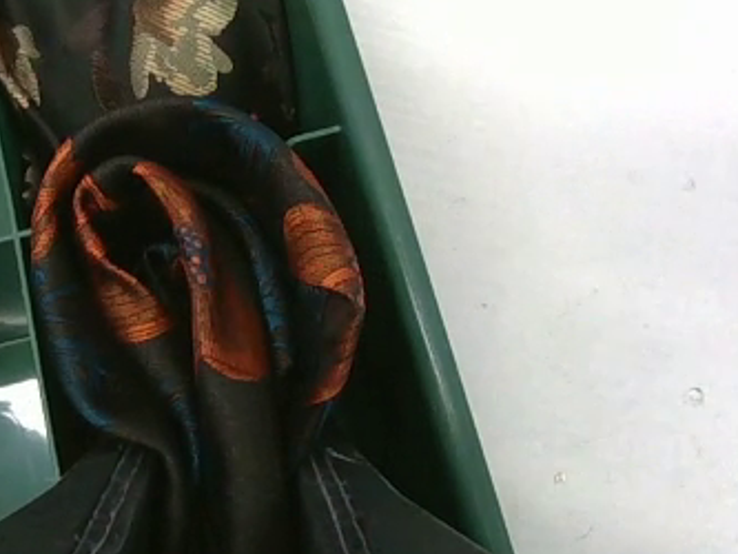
Q1. What's the camera's distance to the spot at (714, 433)? Tell me briefly.
A1. Depth: 21.6 cm.

Q2. Tell me if the spot at (373, 1) is beyond 20 cm from the camera. Yes or no?
A2. Yes

Q3. Find the distance between the spot at (668, 479) and the camera. Tell me briefly.
A3. I'd say 21.2 cm.

Q4. Please report the distance between the lens and the spot at (712, 346). Tell me briefly.
A4. About 22.2 cm from the camera.

Q5. What's the depth of the spot at (287, 437) in this frame? Tell me briefly.
A5. It's 11.4 cm away.

Q6. From where this photo was taken, how far away is the spot at (721, 473)? Tell me briefly.
A6. Approximately 21.4 cm.

Q7. Are the camera and the spot at (289, 36) separated by more than 8.5 cm? Yes or no?
A7. Yes

Q8. what's the real distance the spot at (712, 346) to the spot at (668, 479)
Tell me briefly.
A8. The distance is about 3.4 cm.

